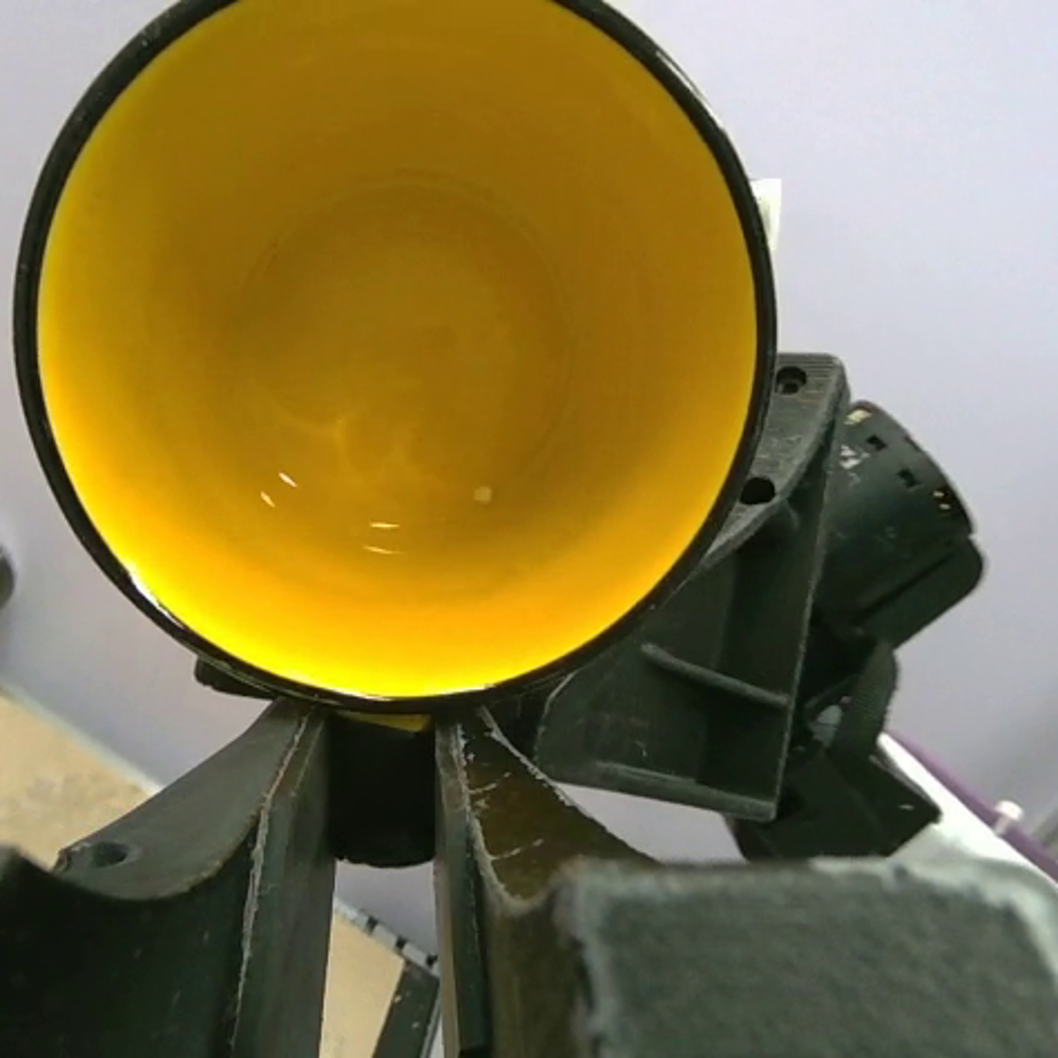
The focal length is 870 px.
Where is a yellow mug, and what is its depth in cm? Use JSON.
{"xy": [393, 289], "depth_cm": 15.1}
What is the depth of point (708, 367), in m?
0.117
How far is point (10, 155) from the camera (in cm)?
66.4
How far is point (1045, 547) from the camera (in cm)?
56.6
